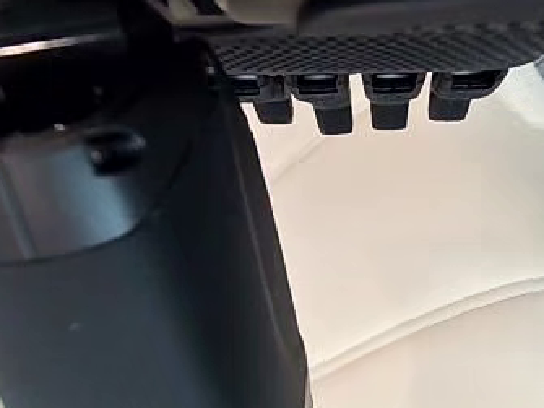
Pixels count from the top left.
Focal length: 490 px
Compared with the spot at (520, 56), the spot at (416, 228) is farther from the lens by 27.6cm.
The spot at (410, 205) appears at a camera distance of 36.3cm.
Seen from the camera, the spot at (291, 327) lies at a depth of 8.4cm.
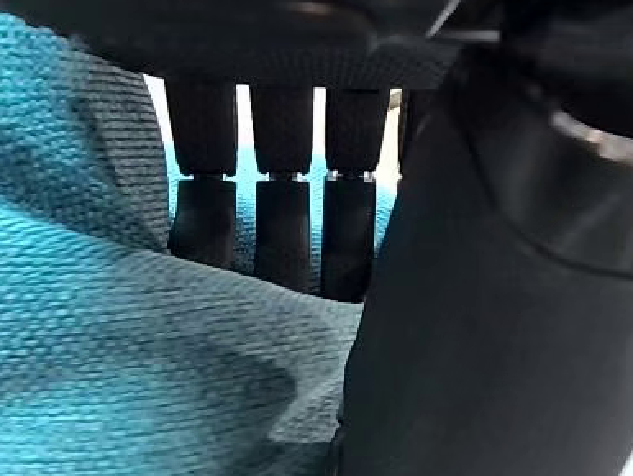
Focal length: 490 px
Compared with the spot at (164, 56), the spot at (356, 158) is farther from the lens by 5.4cm.
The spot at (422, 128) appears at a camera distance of 6.1cm.
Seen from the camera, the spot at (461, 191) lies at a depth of 5.2cm.
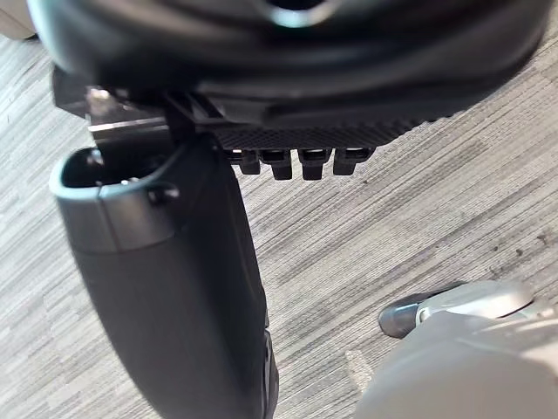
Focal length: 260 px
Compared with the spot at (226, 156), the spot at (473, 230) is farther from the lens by 45.9cm.
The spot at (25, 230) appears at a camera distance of 102.5cm.
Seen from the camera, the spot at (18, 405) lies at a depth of 86.2cm.
